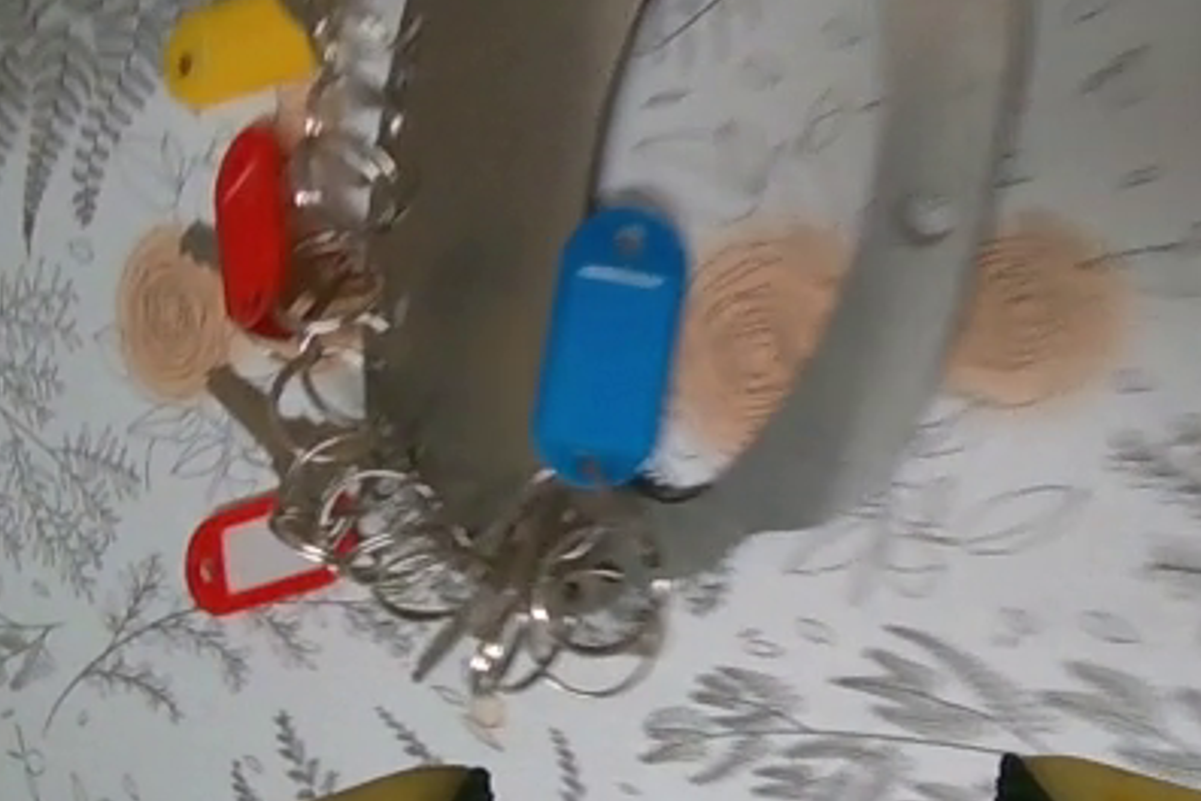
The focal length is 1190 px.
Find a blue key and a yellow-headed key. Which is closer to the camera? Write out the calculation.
Blue key: pixel (623, 265), depth: about 20.5 cm
Yellow-headed key: pixel (232, 47), depth: about 24.8 cm
Compare the depths: 20.5 < 24.8
Closer to the camera: blue key
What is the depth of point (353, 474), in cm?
24.3
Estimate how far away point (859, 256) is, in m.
0.193
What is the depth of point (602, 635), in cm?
21.7
